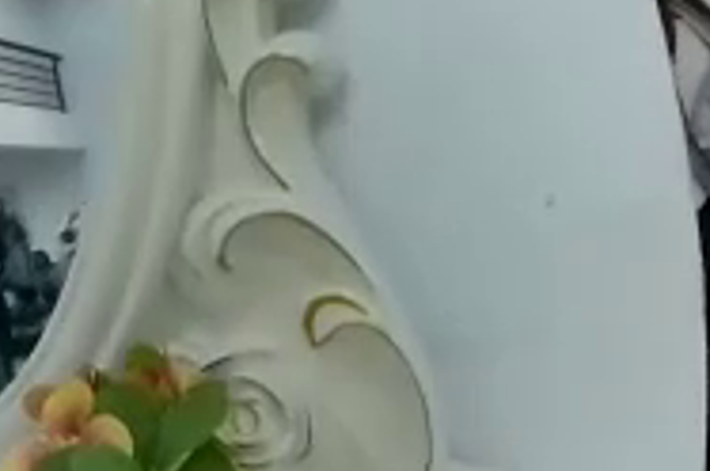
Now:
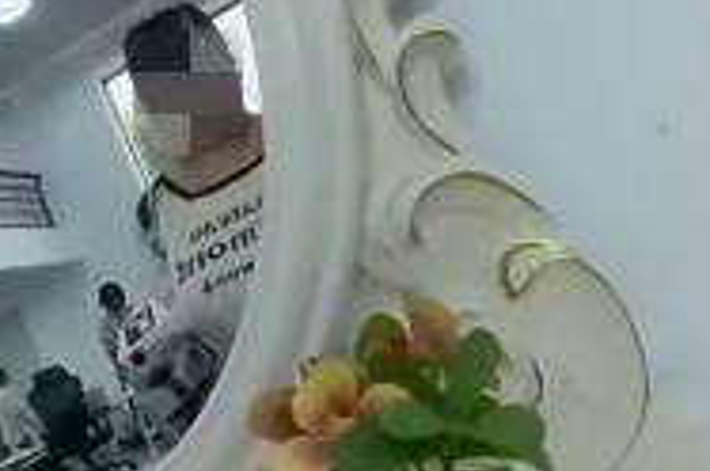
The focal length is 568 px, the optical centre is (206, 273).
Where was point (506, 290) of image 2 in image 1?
[309, 338]
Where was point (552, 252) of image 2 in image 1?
[358, 312]
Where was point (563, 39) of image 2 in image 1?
[454, 84]
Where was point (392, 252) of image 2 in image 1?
[199, 273]
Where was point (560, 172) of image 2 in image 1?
[411, 226]
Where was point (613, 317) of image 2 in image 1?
[410, 394]
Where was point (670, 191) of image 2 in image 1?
[531, 274]
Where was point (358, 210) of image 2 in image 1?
[177, 222]
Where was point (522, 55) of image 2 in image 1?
[403, 91]
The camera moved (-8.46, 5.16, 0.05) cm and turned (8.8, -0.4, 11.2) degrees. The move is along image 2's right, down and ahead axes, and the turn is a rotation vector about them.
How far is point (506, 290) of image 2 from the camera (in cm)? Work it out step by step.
Match in image 1: (309, 338)
Lens distortion: too large to triangulate
Depth ≈ 25.3 cm
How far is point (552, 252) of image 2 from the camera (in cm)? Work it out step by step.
Match in image 1: (358, 312)
Lens distortion: too large to triangulate
Depth ≈ 24.2 cm
